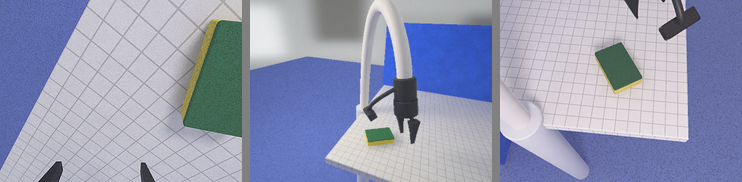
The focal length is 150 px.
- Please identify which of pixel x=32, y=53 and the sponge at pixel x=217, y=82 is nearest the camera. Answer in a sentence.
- The closer one is the sponge at pixel x=217, y=82.
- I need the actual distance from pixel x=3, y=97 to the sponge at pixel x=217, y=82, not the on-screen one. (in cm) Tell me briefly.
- ~181.8 cm
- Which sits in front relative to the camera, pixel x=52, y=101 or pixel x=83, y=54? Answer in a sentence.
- It looks like pixel x=83, y=54 is nearer.
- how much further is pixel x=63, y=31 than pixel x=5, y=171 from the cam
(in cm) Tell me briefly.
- Approximately 70.7 cm.
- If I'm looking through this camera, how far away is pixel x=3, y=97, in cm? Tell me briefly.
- 148.4 cm from the camera.
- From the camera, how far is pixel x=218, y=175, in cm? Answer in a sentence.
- The depth is 23.6 cm.
